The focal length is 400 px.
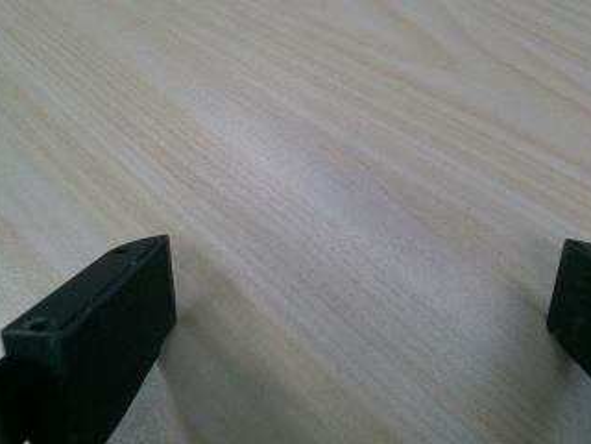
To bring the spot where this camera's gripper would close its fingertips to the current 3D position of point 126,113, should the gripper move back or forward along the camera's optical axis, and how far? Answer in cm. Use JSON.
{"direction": "forward", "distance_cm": 2.1}

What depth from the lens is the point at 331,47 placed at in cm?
14.2

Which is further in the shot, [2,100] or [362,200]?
[2,100]

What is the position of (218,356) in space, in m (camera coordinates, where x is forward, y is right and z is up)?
(0.096, -0.018, -0.032)

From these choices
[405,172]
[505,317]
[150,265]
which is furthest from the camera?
[405,172]

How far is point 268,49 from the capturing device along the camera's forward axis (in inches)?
5.61

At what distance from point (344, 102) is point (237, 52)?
44 millimetres

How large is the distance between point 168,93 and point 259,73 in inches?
1.21

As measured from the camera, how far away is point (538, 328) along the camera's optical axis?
9.4 centimetres

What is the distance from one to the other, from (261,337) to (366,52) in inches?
4.04

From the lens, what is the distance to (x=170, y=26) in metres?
0.151

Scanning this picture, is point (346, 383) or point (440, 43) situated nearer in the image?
point (346, 383)

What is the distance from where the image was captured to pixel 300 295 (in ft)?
0.333

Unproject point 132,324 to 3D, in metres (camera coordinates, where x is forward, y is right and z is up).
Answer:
(0.066, -0.026, -0.017)

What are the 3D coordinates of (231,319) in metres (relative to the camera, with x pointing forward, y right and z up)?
(0.100, -0.015, -0.024)

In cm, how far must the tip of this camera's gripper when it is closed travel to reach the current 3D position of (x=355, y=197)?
1.6

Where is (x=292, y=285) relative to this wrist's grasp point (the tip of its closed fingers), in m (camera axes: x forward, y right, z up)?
(-0.009, -0.016, -0.008)

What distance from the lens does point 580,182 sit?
111 mm

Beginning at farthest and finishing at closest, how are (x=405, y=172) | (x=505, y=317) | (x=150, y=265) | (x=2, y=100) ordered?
1. (x=2, y=100)
2. (x=405, y=172)
3. (x=505, y=317)
4. (x=150, y=265)

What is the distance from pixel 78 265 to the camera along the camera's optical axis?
10.9 centimetres

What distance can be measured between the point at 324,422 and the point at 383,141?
7.9cm

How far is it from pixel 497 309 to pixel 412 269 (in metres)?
0.023

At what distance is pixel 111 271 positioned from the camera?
0.065 metres

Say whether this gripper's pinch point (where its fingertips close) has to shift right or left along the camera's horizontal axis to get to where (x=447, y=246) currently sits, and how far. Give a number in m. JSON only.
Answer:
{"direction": "right", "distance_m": 0.025}

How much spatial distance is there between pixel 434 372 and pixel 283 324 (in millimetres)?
37

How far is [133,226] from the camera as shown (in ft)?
0.371

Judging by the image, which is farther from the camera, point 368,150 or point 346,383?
point 368,150
